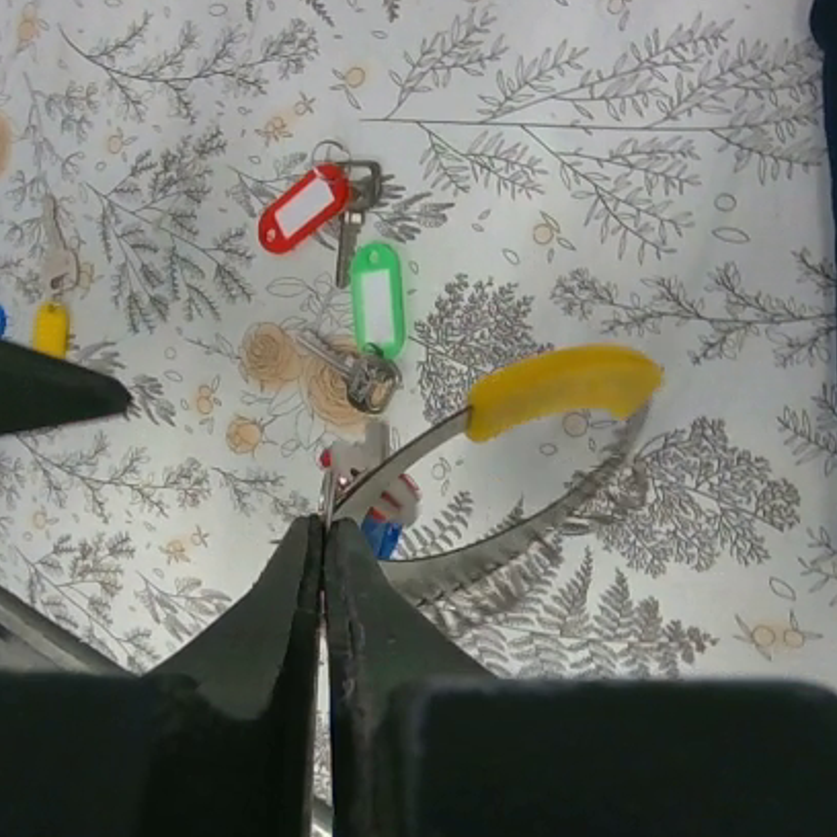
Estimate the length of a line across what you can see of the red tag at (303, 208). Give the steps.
Actual span ≈ 4.8 cm
Edges: (263, 243), (345, 174)
Span in the image = √((345 − 263)² + (243 − 174)²) = 107 px
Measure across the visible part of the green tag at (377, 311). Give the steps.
Actual span ≈ 4.6 cm
Edges: (374, 242), (380, 353)
Span in the image = √((380 − 374)² + (353 − 242)²) = 111 px
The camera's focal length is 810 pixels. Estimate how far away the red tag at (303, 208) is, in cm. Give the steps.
Depth = focal length × actual span ÷ span in the image = 810 × 4.8 ÷ 107 = 36.3 cm
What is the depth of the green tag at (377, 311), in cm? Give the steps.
Depth = focal length × actual span ÷ span in the image = 810 × 4.6 ÷ 111 = 33.6 cm
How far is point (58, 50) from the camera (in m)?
0.415
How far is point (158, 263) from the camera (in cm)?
38.9
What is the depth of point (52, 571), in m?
0.435
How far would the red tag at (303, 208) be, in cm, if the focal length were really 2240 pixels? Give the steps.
Depth = focal length × actual span ÷ span in the image = 2240 × 4.8 ÷ 107 = 100.5 cm
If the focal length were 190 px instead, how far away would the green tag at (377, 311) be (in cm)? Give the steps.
Depth = focal length × actual span ÷ span in the image = 190 × 4.6 ÷ 111 = 7.9 cm
